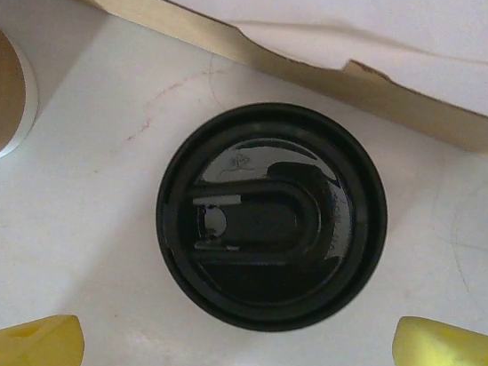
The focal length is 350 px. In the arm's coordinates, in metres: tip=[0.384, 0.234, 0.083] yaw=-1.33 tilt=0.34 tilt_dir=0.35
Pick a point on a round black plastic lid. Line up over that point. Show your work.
Round black plastic lid: pixel (271, 216)
Spot straight below the gripper: (243, 277)
Offset right in the picture ≈ 0.010 m
Offset up in the picture ≈ 0.025 m
Picture right, in the arm's axes = (cos(yaw), sin(yaw)) = (cos(-1.33), sin(-1.33)) = (0.238, -0.971)
Picture up, in the arm's axes = (-sin(yaw), cos(yaw)) = (0.971, 0.238)
Move = offset right · picture right + offset up · picture up = 0.010 · (0.238, -0.971) + 0.025 · (0.971, 0.238) = (0.027, -0.004) m
Target = tip + move = (0.384, 0.234) + (0.027, -0.004) = (0.411, 0.230) m
Distance to move = √(0.027² + (-0.004)²) = 0.027 m
Already lined up (within 0.02 m)? 0.027 ≥ 0.02, so no
